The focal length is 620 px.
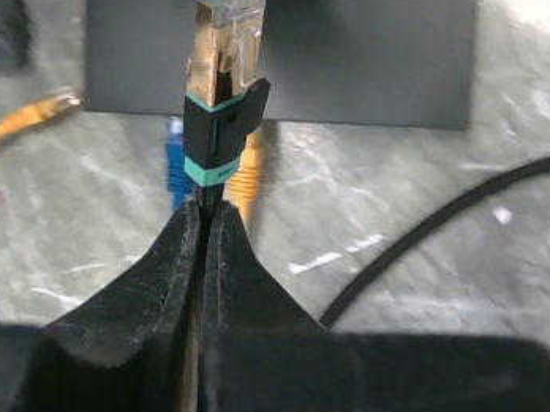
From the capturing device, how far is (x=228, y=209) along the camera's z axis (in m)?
0.138

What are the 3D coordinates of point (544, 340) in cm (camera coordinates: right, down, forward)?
(9.8, 4.9, 24.1)

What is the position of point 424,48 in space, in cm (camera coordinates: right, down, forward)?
(5.1, -5.4, 21.3)

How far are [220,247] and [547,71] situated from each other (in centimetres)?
16.5

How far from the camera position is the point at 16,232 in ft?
1.046

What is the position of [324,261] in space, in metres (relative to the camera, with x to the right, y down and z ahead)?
(0.020, 0.022, 0.264)

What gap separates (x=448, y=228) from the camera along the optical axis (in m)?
0.245

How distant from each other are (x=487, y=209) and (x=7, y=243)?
23.6cm

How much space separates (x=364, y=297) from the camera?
0.261 meters

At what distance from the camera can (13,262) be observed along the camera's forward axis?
0.322m

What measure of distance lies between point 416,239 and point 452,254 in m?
0.015

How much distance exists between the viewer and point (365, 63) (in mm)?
221

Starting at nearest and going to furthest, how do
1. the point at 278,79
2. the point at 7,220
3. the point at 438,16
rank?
the point at 438,16
the point at 278,79
the point at 7,220

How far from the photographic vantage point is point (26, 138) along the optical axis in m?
0.308

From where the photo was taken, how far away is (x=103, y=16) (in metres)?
0.254

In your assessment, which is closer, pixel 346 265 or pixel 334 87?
pixel 334 87

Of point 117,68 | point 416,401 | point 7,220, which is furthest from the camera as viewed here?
point 7,220

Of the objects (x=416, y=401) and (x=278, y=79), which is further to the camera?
(x=278, y=79)

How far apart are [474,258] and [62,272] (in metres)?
0.195

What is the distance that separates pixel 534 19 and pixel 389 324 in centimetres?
12.9

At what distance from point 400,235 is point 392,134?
40 mm

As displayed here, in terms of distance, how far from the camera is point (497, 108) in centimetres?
23.3
